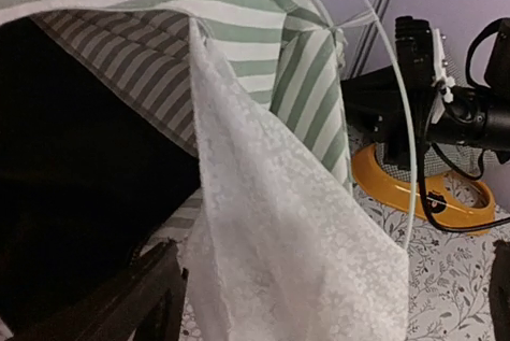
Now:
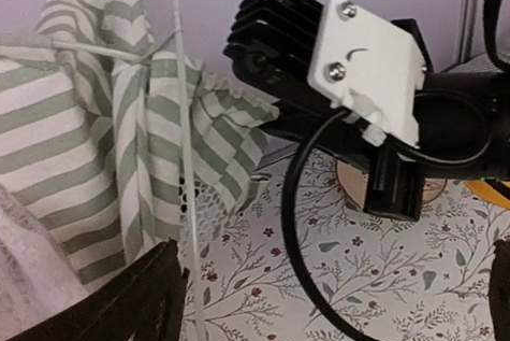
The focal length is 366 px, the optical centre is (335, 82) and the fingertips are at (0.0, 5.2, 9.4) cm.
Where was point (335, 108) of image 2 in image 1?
[438, 80]
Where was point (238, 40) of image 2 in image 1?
[411, 37]
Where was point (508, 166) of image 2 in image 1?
[476, 133]
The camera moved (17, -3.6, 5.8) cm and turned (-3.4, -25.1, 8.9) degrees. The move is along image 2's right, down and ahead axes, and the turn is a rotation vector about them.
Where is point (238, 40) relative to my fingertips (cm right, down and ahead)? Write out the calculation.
Same point in image 1: (411, 37)
Lens distortion: small
With the camera's turn undone = (411, 37) rotated by (3.4, 25.1, -8.9) degrees = (598, -26)
Shift in x = 598 − 238 = 360 px
Pixels from centre = 598 − 335 = 263 px
Depth = (focal length × move right − pixels from centre × move ahead) / shift = (366 × 17 − 263 × 5.8) / 360 = (6222 − 1525.4) / 360 = 4696.6 / 360 = 13.0 cm
Right of the camera = (x − centre x) × depth / focal length = (238 − 335) × 13.0 / 366 = -3.4 cm
Down from the camera = (y − centre y) × depth / focal length = (40 − 82) × 13.0 / 366 = -1.5 cm
Offset = (right, down, depth) − fingertips = (-3.4, -1.5, 13.0) − (0.0, 5.2, 9.4) = (-3.4, -6.7, 3.6) cm
Between the fingers? no
